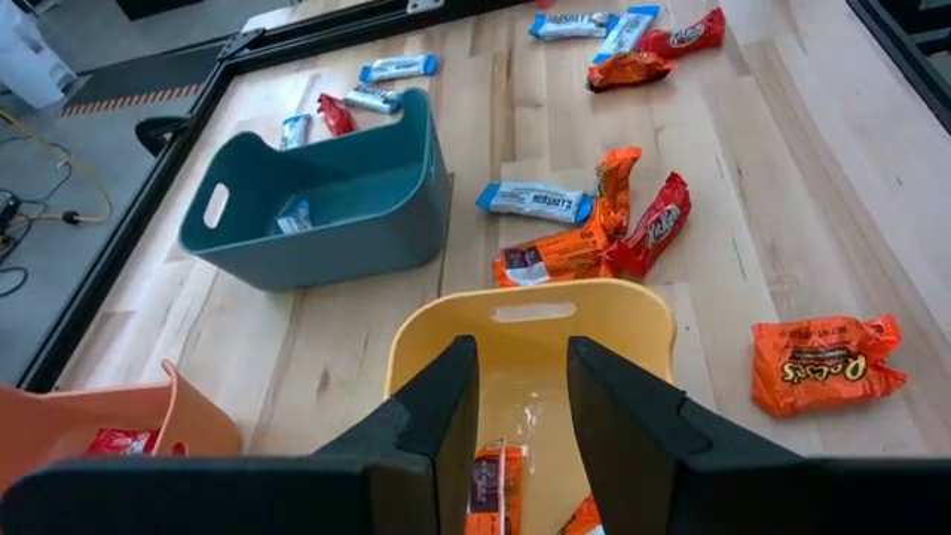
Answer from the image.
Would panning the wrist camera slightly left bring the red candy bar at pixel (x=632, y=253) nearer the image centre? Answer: No
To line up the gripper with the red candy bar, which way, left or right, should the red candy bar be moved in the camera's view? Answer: Left
